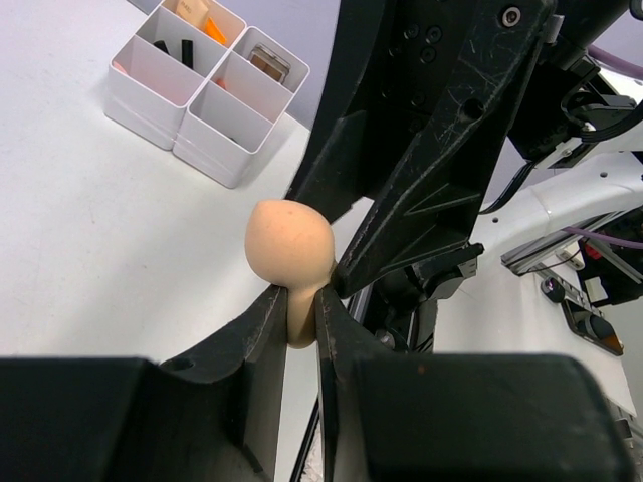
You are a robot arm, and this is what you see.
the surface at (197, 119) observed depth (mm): 448
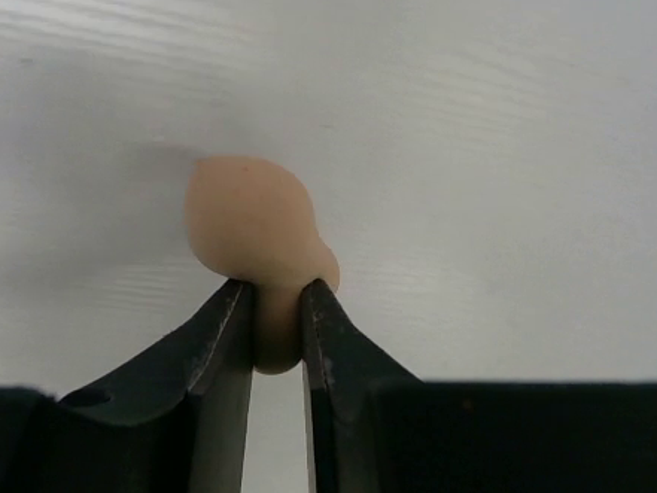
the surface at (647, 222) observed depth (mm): 283
